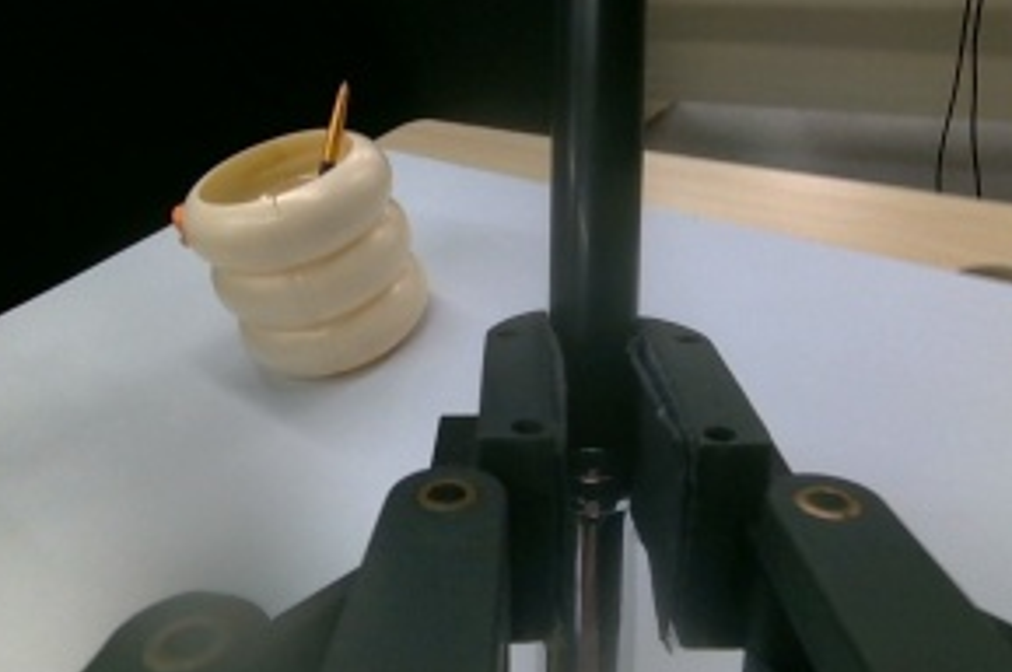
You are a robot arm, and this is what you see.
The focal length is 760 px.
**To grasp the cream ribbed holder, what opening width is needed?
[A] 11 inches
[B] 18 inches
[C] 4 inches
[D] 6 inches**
[C] 4 inches

